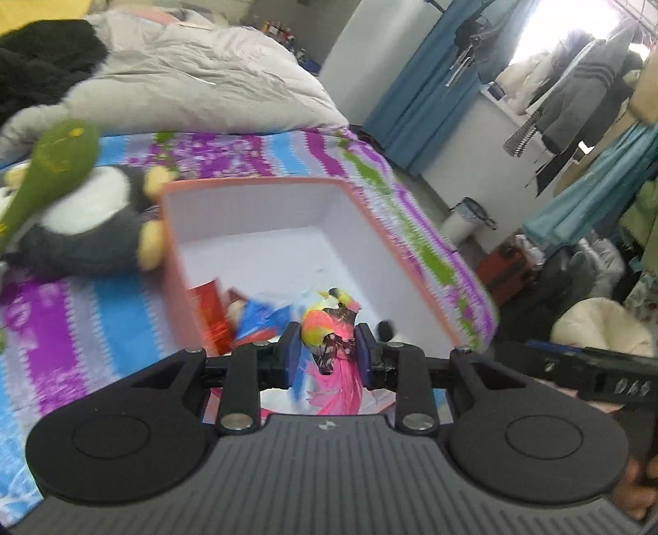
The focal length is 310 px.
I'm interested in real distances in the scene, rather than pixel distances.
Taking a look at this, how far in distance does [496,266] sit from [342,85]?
5.044 ft

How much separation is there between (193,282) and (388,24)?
2028mm

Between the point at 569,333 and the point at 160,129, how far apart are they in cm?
156.1

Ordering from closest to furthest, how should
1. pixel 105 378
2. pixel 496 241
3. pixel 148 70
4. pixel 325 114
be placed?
pixel 105 378
pixel 148 70
pixel 325 114
pixel 496 241

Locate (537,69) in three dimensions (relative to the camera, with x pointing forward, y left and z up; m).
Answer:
(1.010, -1.003, 0.909)

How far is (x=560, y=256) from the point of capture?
1312 mm

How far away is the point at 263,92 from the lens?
0.750 meters

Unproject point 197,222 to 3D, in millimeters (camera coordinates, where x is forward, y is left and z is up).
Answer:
(417, 190, 54)

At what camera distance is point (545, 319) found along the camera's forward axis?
1227 mm

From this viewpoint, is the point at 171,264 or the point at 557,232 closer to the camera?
the point at 171,264

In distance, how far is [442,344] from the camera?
407mm

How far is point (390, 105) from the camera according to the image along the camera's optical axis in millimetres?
2215

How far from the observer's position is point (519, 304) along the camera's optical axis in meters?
1.416

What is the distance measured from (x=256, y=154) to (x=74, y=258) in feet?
1.484

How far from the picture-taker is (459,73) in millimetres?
1578

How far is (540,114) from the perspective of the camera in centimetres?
101.0

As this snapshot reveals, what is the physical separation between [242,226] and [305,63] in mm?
1584

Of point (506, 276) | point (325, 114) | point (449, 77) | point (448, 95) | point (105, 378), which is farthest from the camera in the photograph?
point (448, 95)

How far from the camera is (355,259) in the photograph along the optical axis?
528 mm

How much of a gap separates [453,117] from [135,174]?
218.7 cm

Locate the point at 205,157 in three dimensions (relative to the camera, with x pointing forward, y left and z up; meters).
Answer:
(0.538, 0.236, 0.195)

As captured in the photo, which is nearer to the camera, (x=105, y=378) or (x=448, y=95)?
(x=105, y=378)

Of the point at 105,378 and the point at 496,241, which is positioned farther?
the point at 496,241
